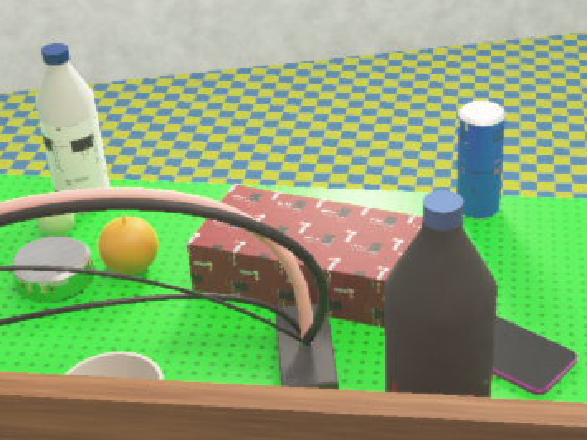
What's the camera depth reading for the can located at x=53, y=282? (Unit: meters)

1.3 metres

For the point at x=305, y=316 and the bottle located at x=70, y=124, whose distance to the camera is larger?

the bottle located at x=70, y=124

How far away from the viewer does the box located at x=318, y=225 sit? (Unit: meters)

1.3 metres

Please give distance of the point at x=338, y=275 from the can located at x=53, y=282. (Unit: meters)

0.3 metres

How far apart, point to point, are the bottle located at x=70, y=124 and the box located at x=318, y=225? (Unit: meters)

0.3 metres

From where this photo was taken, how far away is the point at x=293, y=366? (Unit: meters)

1.1 metres

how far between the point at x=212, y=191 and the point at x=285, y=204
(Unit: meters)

0.2 metres

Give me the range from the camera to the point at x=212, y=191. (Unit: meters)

1.5 metres

